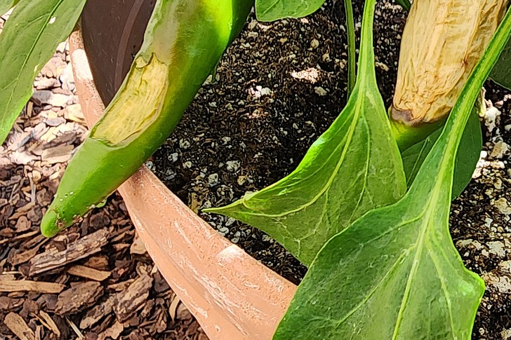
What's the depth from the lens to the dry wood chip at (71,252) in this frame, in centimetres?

Maybe 62.8 centimetres.

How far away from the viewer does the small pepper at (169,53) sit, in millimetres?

It's about 431 millimetres away.

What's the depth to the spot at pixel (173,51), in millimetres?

Estimated at 431 millimetres.

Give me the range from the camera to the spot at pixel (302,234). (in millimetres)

407 millimetres, roughly.

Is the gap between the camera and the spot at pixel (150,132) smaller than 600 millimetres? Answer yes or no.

yes

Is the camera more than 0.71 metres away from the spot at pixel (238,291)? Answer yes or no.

no

